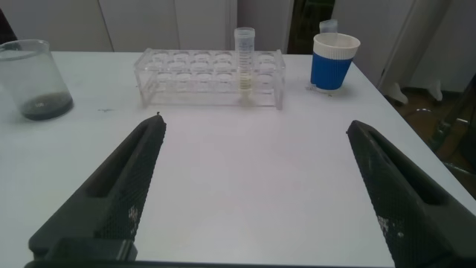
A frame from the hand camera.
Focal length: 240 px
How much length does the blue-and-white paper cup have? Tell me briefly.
close to 10.3 cm
